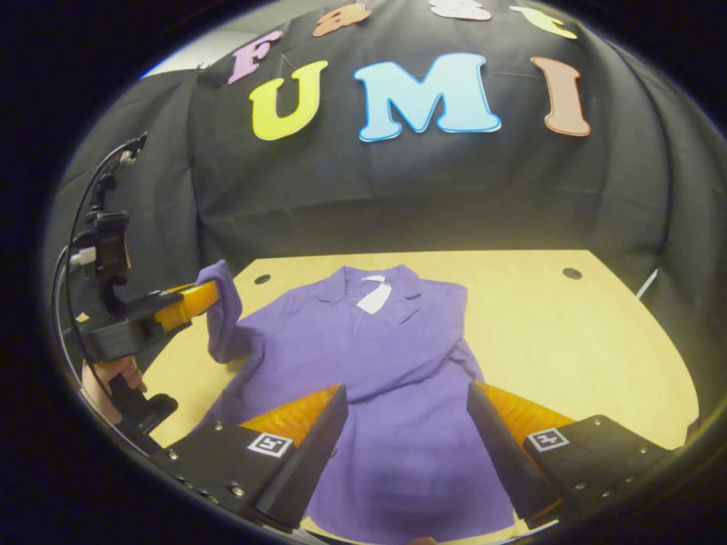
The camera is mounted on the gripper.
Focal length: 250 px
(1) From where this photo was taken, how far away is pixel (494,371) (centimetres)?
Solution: 27.1 centimetres
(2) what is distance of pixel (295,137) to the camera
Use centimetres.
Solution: 57.4 centimetres
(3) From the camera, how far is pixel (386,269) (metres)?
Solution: 0.550 metres
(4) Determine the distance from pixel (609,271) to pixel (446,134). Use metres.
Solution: 0.571 metres
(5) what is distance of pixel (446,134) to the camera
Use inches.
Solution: 17.8 inches
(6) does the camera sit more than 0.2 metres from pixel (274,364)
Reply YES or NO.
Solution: YES
